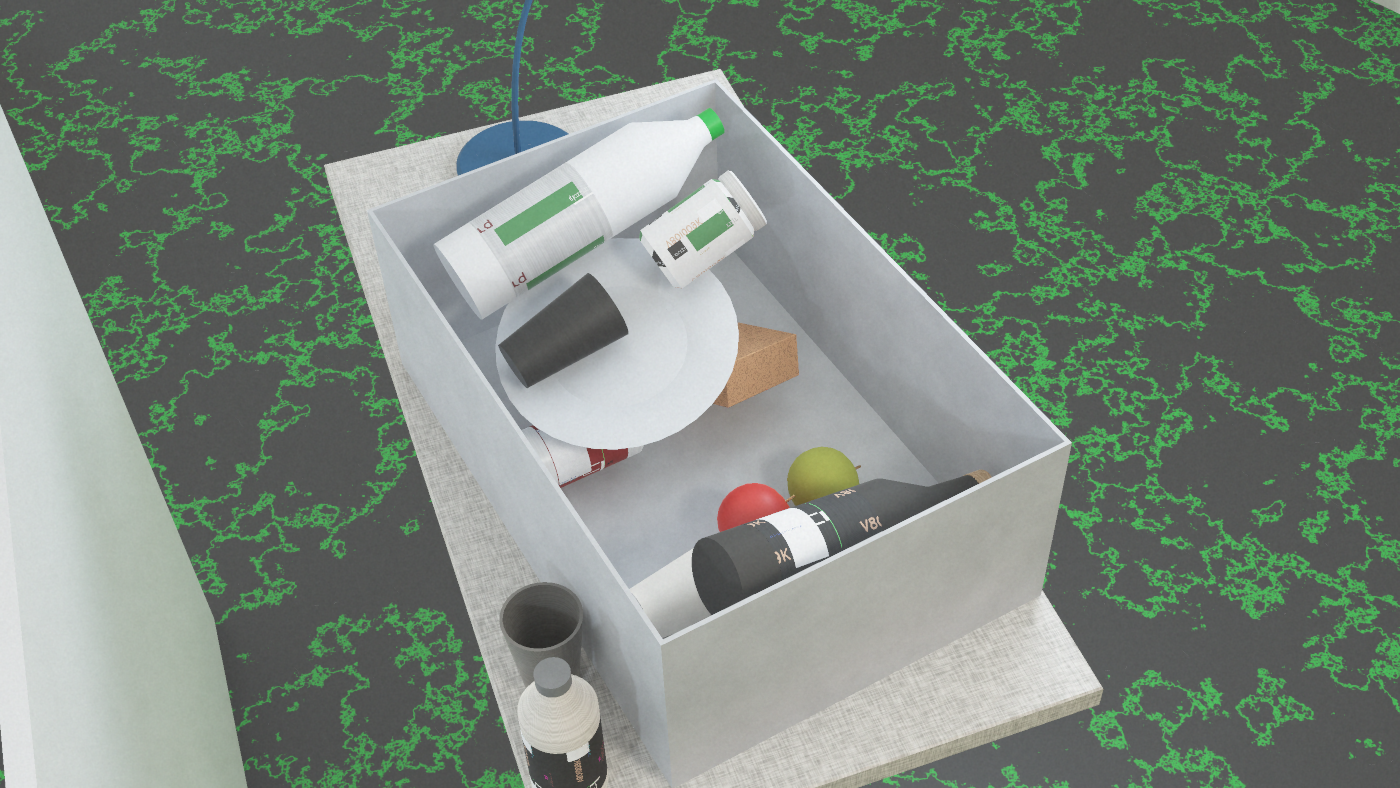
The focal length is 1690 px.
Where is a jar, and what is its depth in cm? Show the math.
Pixel: (702, 229)
Edges: (656, 263), (750, 195)
Size in the image = √((750 − 656)² + (263 − 195)²) = 116 px
Physical size ≈ 11.3 cm
Distance from the camera = focal length × physical size / size in the image = 1690 × 11.3 / 116 = 164.6 cm
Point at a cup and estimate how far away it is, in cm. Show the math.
Pixel: (542, 627)
Edges: (506, 640), (582, 624)
Size in the image = √((582 − 506)² + (640 − 624)²) = 78 px
Physical size ≈ 7.0 cm
Distance from the camera = focal length × physical size / size in the image = 1690 × 7.0 / 78 = 151.7 cm
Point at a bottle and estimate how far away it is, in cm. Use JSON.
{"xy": [808, 535], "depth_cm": 141.5}
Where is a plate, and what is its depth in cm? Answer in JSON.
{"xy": [636, 367], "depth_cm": 166.4}
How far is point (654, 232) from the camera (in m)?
1.65
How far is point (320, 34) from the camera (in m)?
3.62
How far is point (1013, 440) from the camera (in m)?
1.51
